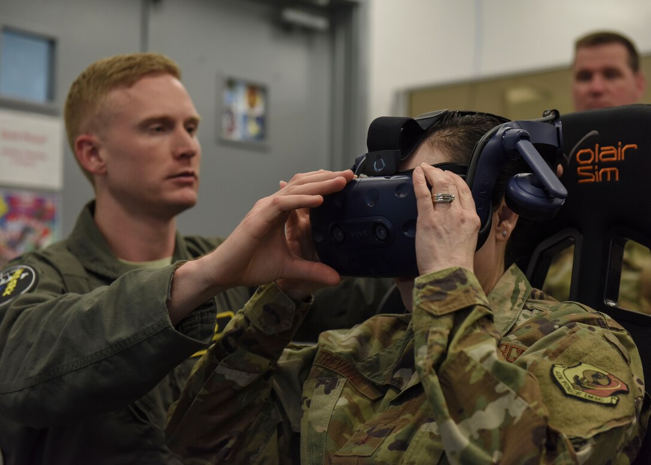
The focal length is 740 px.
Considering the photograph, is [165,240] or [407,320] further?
[165,240]

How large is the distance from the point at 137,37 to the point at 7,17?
457 mm

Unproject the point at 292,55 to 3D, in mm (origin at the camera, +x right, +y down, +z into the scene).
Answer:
(-134, -727, 3029)

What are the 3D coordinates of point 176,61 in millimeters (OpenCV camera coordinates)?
(-540, -617, 2660)

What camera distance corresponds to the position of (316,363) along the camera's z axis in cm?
115

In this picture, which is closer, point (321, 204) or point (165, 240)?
point (321, 204)

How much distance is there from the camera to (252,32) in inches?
114

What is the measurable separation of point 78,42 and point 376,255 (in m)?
1.82

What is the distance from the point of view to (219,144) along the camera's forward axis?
9.22 feet

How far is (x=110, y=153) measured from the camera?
1642mm

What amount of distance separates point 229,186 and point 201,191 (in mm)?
126

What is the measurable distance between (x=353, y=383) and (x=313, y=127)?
213 cm

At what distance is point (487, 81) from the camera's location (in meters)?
2.88

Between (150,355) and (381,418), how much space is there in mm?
338

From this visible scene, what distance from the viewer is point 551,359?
0.90 meters

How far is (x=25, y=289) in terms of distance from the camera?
50.7 inches

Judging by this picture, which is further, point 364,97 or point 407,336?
point 364,97

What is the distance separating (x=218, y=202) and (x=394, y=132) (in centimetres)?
184

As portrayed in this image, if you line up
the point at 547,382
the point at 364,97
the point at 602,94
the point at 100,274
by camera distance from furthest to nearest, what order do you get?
the point at 364,97 > the point at 602,94 > the point at 100,274 > the point at 547,382

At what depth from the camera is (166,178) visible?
1613 millimetres

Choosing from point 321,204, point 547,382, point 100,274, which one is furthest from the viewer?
point 100,274

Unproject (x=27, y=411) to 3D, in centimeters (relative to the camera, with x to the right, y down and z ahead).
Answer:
(-44, 27, 110)

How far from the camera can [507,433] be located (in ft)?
2.63
